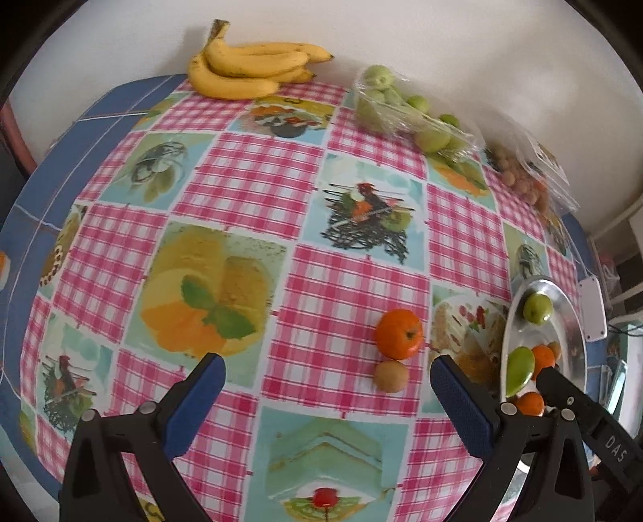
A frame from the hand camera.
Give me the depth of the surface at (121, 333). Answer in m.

Approximately 0.149 m.

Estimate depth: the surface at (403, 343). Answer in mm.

It's 163 mm away.

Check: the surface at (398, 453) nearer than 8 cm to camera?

no

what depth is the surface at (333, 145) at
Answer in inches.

10.0 in, roughly.

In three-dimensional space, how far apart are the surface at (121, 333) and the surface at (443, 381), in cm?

It comes to 22.6 cm.

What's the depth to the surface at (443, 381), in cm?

Approximately 9.3 cm.

